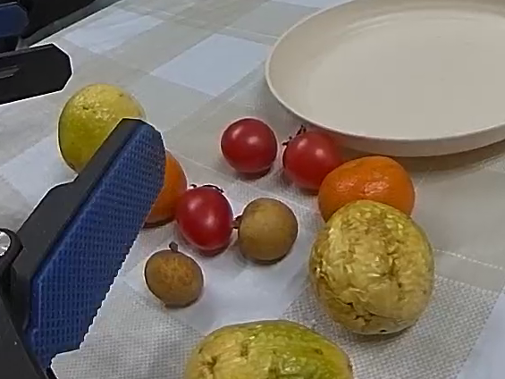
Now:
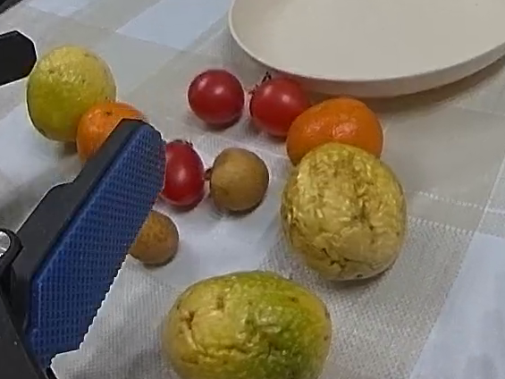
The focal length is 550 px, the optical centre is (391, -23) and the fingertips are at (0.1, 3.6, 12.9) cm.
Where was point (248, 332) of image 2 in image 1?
out of view
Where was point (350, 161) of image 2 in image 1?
[382, 219]
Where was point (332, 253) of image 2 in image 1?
[358, 308]
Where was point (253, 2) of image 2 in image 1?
[290, 54]
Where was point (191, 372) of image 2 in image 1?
out of view
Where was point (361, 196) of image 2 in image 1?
[391, 253]
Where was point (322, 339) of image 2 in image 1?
out of view
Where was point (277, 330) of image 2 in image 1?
out of view
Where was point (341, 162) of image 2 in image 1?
[373, 219]
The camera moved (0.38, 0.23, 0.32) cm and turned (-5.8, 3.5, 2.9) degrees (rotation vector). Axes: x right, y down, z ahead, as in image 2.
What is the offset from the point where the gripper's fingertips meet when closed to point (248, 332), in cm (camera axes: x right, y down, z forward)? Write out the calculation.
In image 1: out of view, so can't triangulate
Depth ≈ 12.4 cm
Right of the camera ≈ -3.9 cm
Down from the camera ≈ 9.7 cm
Offset = (right, down, depth) - fingertips = (-3.9, 9.7, 12.4) - (0.1, 3.6, 12.9) = (-4.0, 6.1, -0.5) cm
Would the fingertips close on that exact spot? no
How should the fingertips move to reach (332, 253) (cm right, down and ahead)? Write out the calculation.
In image 1: (358, 308)
Lens distortion: too large to triangulate
Depth ≈ 16.8 cm
Right of the camera ≈ -2.0 cm
Down from the camera ≈ 9.3 cm
Offset = (right, down, depth) - fingertips = (-2.0, 9.3, 16.8) - (0.1, 3.6, 12.9) = (-2.1, 5.7, 3.9) cm
Would the fingertips close on that exact spot? no
